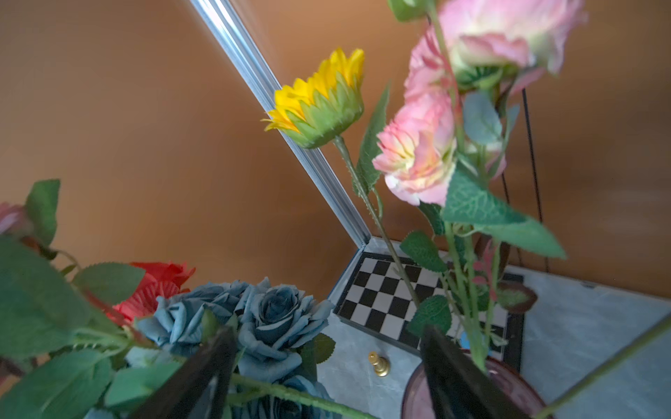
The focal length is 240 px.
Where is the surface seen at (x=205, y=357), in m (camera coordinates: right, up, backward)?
(-0.040, -0.046, -0.076)

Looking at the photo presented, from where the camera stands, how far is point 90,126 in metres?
0.35

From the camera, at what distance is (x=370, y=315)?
463mm

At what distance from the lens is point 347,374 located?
447 millimetres

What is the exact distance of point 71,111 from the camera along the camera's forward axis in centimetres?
34.1

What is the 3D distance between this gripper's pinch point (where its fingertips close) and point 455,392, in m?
0.04

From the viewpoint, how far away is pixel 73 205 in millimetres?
348

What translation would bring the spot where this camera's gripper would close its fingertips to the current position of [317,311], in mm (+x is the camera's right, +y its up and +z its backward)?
(-9, -30, -94)

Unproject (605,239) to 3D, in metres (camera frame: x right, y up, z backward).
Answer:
(0.369, -0.044, -0.312)

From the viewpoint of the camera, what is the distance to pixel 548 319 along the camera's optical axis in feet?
1.13

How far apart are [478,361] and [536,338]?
255 millimetres

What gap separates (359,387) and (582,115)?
476mm

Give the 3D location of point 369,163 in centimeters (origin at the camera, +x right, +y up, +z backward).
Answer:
(3.2, 2.9, -17.7)

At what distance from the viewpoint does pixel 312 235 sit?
24.57 inches

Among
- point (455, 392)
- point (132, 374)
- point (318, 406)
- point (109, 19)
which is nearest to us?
point (455, 392)

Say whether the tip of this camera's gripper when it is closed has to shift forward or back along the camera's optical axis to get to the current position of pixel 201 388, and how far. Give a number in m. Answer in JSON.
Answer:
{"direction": "back", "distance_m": 0.023}

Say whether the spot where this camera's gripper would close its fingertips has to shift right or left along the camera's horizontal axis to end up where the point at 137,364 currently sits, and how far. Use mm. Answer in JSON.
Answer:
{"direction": "left", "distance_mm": 93}

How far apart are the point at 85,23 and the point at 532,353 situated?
0.78 meters

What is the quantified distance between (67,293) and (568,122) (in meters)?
0.43

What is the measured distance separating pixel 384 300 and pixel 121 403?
1.414ft

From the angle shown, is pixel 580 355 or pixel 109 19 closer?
pixel 580 355

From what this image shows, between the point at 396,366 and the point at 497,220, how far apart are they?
41.1cm

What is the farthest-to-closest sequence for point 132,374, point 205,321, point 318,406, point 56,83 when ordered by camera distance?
point 56,83
point 205,321
point 318,406
point 132,374

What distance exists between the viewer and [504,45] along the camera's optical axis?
0.10m

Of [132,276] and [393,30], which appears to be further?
[393,30]

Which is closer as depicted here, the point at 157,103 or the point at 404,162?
the point at 404,162

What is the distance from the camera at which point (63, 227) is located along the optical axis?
343 millimetres
